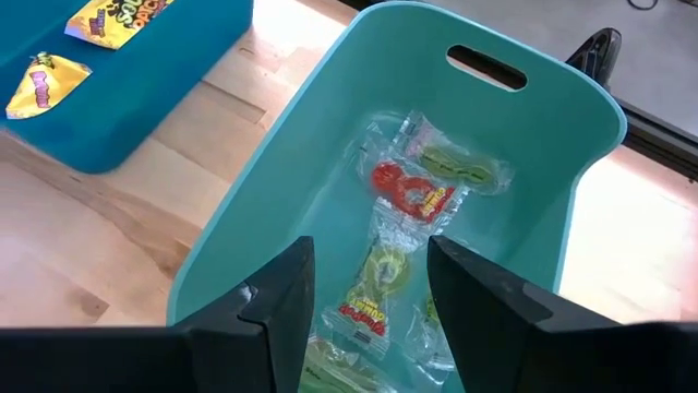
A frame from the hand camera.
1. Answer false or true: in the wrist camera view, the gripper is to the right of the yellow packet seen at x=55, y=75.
true
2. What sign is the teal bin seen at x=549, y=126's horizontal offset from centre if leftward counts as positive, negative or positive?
negative
